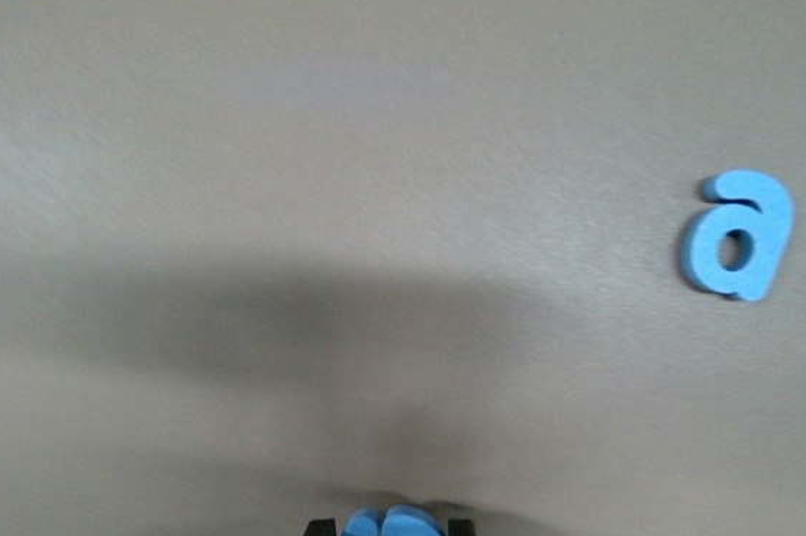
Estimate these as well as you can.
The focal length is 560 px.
What does the small blue letter at x=754, y=212 measure across?
=> ~0.025 meters
